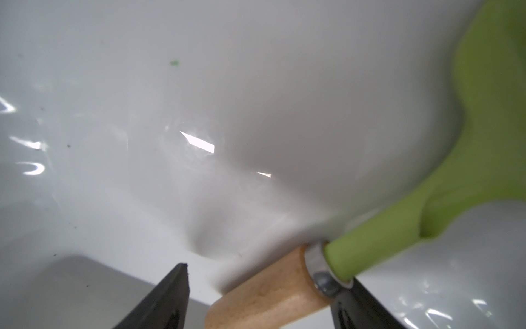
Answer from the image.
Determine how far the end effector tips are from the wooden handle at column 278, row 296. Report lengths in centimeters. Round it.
about 2 centimeters
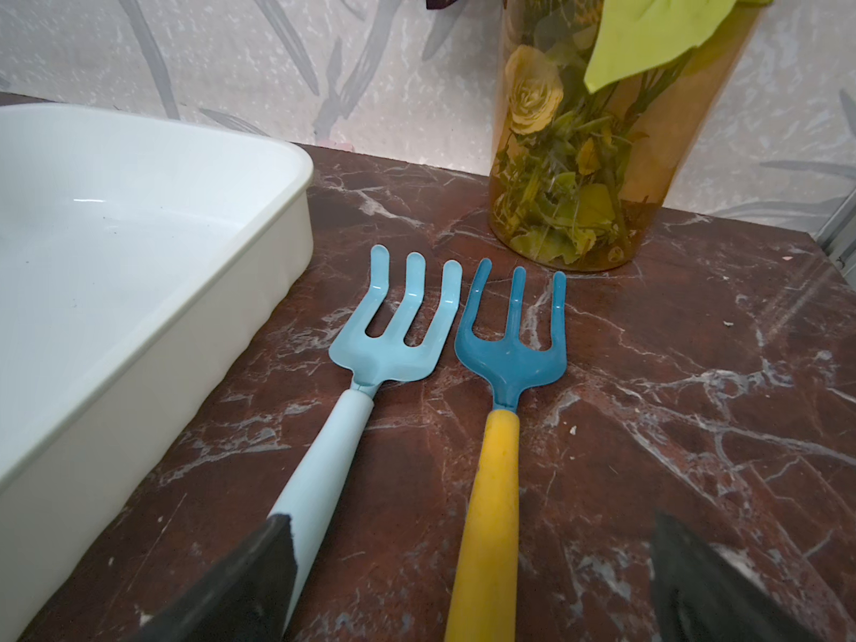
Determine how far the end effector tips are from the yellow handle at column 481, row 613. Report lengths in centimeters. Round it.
about 6 centimeters
